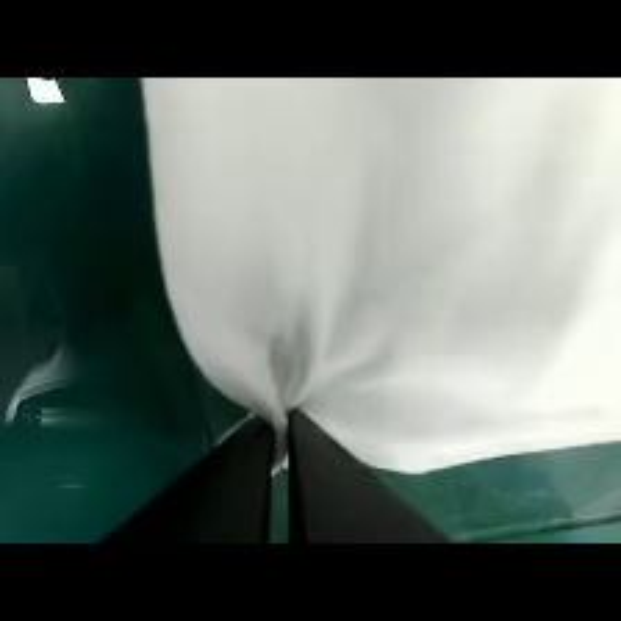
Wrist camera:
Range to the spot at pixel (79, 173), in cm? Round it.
The spot at pixel (79, 173) sits about 15 cm away.

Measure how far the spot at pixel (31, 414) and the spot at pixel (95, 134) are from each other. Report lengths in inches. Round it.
It comes to 3 in.

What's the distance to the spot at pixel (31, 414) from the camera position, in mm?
That's 179 mm.

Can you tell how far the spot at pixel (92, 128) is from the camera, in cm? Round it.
The camera is 14 cm from the spot at pixel (92, 128).

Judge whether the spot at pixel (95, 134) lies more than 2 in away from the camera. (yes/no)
Yes

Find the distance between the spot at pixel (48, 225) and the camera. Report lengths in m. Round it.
About 0.15 m.

